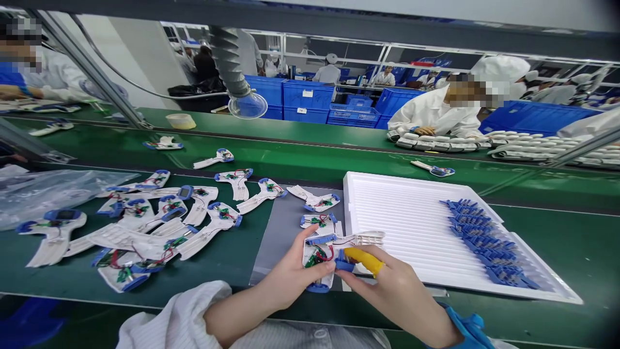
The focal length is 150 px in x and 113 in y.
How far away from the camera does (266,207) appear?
0.413m

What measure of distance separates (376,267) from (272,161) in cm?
89.4

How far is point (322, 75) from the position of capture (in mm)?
2857

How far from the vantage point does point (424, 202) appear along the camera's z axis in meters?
0.443

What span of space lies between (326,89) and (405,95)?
0.829m

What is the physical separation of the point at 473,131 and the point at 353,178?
110.0cm

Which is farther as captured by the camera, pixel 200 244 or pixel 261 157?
pixel 261 157

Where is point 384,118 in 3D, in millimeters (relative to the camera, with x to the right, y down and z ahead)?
(966, -931, 1812)

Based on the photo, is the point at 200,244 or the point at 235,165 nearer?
the point at 200,244

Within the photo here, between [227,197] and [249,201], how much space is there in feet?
0.242

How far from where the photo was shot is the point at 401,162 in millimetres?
1273

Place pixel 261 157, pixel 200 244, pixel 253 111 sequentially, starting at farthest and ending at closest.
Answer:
pixel 261 157, pixel 253 111, pixel 200 244

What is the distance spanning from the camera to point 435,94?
94.5 centimetres

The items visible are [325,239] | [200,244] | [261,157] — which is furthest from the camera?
[261,157]

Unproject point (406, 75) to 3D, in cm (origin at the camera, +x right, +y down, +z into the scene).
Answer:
(364.3, -478.6, 533.3)

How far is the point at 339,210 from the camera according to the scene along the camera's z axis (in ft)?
1.377

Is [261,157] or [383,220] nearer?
[383,220]

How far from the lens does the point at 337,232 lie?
36.1cm

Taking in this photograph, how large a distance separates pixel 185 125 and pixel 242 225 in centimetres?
77.0

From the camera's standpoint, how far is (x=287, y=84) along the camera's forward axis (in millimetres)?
1627

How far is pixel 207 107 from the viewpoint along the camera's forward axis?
1.872 metres

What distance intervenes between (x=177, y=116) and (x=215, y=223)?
30.95 inches

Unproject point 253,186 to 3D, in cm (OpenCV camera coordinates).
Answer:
(-16.7, 4.4, 50.0)
